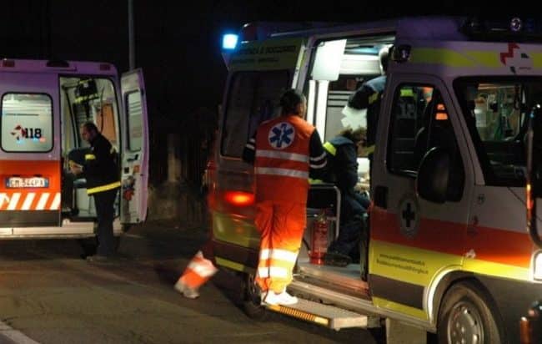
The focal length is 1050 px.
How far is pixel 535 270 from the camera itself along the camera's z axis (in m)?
5.75

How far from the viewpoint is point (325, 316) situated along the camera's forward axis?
7359mm

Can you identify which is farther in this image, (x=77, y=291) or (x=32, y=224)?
(x=32, y=224)

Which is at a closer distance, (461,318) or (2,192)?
(461,318)

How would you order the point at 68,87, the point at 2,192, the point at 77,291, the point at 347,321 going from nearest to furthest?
1. the point at 347,321
2. the point at 77,291
3. the point at 2,192
4. the point at 68,87

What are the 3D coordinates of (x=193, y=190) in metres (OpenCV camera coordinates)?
(-1.28, 0.31, 17.25)

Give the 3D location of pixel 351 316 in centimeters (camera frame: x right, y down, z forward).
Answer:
(56, 100, 734)

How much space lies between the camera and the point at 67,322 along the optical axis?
867 cm

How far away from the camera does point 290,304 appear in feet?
25.8

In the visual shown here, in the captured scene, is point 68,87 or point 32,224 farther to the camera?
point 68,87

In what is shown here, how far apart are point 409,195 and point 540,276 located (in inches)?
48.7

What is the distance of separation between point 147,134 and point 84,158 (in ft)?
3.26

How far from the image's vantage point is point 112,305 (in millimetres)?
9516

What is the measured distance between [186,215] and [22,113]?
4.64 m

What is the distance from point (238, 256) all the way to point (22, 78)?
16.5 ft

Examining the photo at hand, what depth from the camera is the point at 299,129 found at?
25.9 feet

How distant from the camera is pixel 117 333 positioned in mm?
8242

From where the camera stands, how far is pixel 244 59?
9.13m

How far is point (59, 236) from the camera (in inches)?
502

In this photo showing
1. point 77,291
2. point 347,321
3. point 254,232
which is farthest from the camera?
point 77,291

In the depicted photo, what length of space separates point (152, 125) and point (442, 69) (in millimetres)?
14557

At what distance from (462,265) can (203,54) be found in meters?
26.9

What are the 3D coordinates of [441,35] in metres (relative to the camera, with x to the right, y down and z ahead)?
(1.10, -0.88, 6.80)
